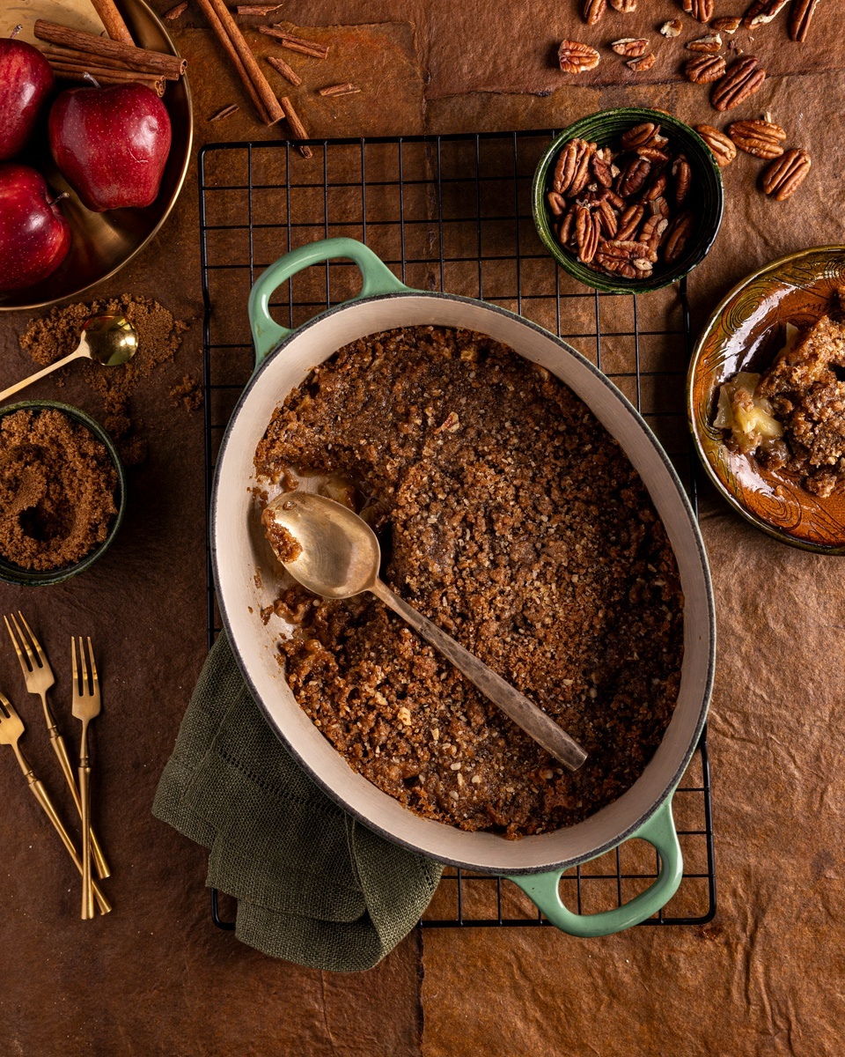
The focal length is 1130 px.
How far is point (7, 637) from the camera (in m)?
0.669
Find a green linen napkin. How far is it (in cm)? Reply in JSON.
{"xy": [283, 836], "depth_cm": 60.4}
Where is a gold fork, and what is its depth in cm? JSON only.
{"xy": [85, 713], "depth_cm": 66.0}
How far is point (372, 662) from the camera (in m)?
0.592
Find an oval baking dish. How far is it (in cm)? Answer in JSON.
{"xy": [263, 651], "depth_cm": 59.6}
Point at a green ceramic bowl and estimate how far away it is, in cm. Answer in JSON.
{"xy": [609, 136], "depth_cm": 60.4}
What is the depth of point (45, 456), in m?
0.628
